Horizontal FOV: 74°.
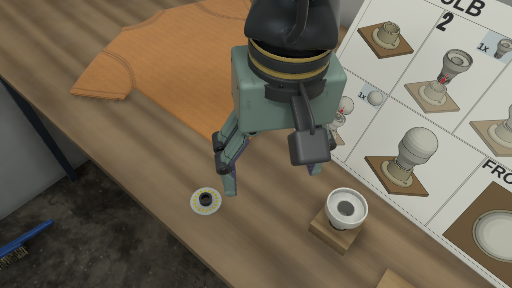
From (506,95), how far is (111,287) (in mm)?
1264

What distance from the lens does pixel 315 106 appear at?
27.6 centimetres

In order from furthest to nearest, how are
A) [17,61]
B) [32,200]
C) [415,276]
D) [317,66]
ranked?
[32,200]
[17,61]
[415,276]
[317,66]

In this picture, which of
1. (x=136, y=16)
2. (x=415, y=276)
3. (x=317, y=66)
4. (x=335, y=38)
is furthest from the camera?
(x=136, y=16)

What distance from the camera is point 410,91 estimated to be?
492 millimetres

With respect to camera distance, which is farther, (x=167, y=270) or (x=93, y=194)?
(x=93, y=194)

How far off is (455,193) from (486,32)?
0.700 feet

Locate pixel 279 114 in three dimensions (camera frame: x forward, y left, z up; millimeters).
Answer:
(276, -19, 24)

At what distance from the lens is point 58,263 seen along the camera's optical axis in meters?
1.248

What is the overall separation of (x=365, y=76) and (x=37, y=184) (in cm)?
139.3

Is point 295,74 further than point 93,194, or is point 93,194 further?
point 93,194

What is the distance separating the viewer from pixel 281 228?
1.659ft

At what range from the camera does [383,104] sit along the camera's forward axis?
1.698ft

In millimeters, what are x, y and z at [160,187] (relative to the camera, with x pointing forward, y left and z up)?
(542, 151, -69)

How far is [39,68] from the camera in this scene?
2.330ft

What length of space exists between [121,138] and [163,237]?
822mm

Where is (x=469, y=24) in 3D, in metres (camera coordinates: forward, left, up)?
(0.438, -0.273, 0.153)

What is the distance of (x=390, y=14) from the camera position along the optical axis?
495 mm

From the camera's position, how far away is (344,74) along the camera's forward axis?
26.0 cm

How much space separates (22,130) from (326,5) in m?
1.341

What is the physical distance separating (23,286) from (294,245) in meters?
1.172

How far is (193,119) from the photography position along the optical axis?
0.629 meters

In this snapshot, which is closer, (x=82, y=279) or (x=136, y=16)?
(x=136, y=16)
